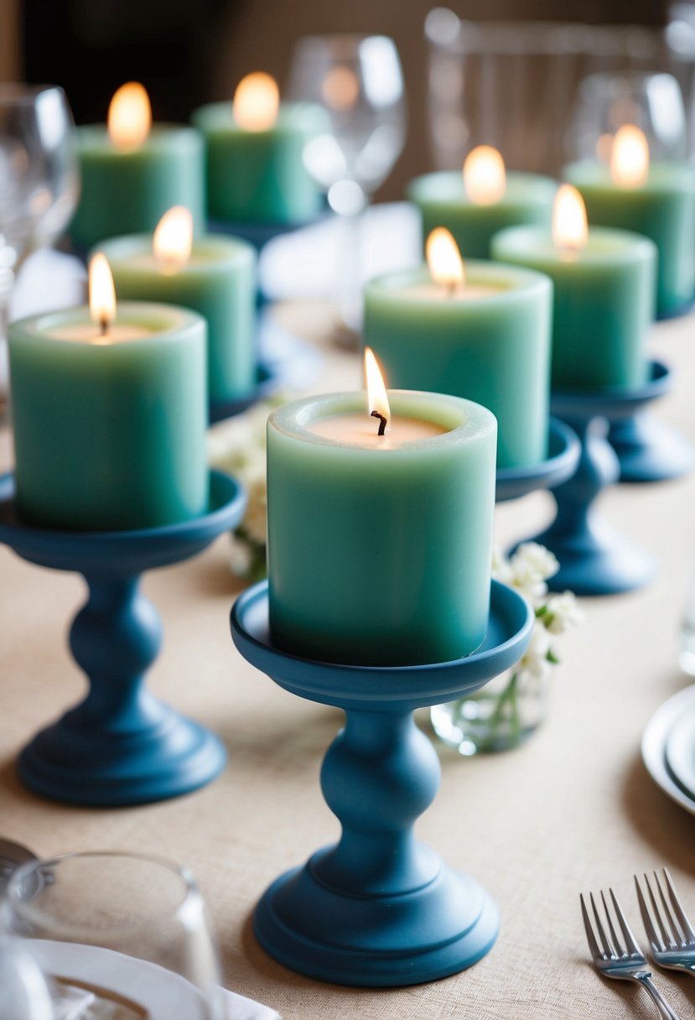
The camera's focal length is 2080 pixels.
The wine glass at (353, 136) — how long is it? 19.7 cm
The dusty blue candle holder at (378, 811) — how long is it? 10.8 cm
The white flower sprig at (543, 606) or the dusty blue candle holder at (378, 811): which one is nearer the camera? The dusty blue candle holder
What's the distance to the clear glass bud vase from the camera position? 82.5 cm
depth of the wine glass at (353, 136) 134.9 cm
